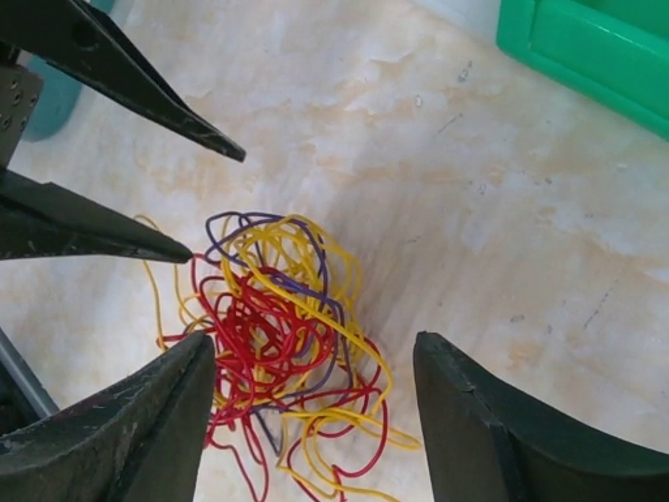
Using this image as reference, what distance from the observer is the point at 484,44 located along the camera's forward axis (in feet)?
0.858

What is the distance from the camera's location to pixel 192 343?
130 millimetres

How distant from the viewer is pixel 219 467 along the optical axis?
1.030 feet

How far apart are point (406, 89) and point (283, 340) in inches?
5.41

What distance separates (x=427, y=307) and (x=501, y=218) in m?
0.051

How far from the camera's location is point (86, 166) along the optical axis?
1.479ft

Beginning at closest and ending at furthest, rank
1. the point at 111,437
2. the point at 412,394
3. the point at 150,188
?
1. the point at 111,437
2. the point at 412,394
3. the point at 150,188

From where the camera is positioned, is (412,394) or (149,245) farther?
(412,394)

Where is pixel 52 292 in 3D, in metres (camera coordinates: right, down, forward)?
(-0.227, 0.034, 0.451)

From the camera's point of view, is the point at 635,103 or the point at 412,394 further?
the point at 412,394

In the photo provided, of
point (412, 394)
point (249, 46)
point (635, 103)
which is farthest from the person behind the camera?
point (249, 46)

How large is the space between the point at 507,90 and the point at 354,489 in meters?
0.194

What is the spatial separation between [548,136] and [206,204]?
209 millimetres

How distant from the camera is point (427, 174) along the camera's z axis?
10.54 inches

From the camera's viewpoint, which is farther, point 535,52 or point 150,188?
point 150,188

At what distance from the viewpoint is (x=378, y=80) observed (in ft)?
0.963

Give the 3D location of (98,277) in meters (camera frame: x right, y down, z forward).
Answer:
(-0.175, 0.019, 0.416)

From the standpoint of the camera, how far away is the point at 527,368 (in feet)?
0.740

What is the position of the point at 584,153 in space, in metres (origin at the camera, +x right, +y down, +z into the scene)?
(0.100, -0.039, 0.227)

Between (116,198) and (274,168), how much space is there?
0.156 m

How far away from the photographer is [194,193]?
0.366 m

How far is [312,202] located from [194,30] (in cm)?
17.7

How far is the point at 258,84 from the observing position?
1.138 feet
